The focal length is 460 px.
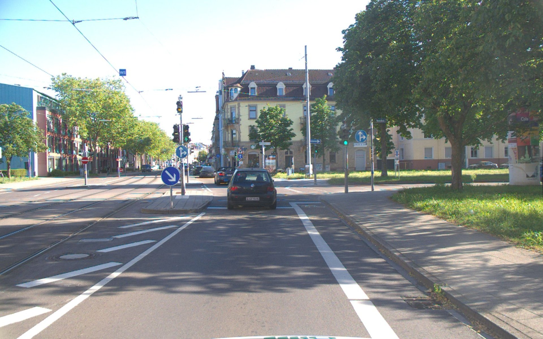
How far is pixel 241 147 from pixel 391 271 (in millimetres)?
56626

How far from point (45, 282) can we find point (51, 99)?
83.0 m

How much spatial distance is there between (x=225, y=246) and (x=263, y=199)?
6.25 meters

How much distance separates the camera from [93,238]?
377 inches

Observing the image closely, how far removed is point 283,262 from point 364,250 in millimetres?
1919

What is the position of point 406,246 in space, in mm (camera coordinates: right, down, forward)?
(2342, 1368, 8181)

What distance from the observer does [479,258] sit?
691 cm

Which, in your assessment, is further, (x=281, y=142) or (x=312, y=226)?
(x=281, y=142)

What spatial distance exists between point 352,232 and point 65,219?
8085 millimetres

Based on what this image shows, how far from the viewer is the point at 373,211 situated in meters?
13.5

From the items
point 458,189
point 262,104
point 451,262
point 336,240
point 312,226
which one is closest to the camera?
point 451,262

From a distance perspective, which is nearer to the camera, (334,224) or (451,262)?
(451,262)

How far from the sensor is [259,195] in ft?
48.3

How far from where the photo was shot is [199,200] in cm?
1763

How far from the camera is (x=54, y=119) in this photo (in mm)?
76576

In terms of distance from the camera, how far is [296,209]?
15.7 metres

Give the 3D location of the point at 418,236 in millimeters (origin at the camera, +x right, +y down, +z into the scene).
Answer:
(2812, 1322, 9014)

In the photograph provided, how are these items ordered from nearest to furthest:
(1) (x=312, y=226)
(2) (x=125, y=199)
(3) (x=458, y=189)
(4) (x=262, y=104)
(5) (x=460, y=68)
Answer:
1. (5) (x=460, y=68)
2. (1) (x=312, y=226)
3. (3) (x=458, y=189)
4. (2) (x=125, y=199)
5. (4) (x=262, y=104)

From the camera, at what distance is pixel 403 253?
7.60 meters

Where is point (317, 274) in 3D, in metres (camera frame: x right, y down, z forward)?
(0.59, 1.46, 6.49)

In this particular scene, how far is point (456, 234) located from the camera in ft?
29.5

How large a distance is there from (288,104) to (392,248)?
67523 millimetres
